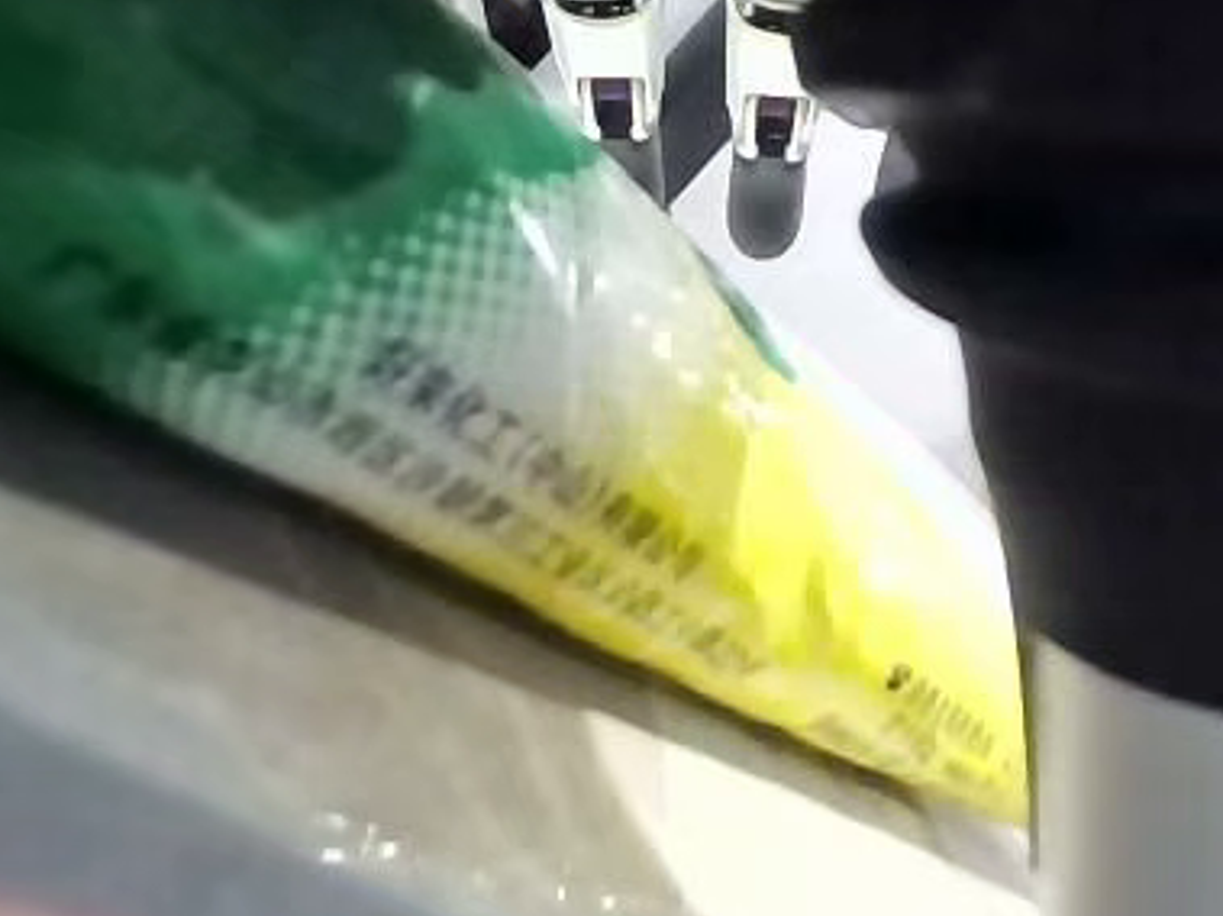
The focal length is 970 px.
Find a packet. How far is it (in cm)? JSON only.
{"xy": [637, 446], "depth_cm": 8.8}
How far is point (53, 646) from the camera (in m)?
0.065
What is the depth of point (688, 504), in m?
0.094
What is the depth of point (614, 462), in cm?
8.7
